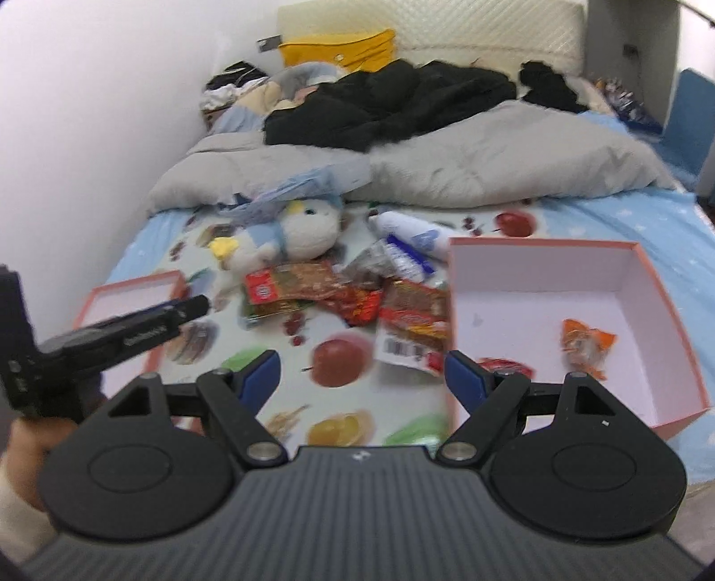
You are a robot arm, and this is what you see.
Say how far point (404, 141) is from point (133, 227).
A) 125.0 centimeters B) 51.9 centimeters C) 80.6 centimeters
A)
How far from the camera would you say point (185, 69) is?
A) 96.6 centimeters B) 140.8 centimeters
B)
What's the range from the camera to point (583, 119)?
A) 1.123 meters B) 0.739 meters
B)
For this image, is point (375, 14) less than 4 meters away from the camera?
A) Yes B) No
A)
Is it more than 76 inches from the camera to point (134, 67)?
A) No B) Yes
A)
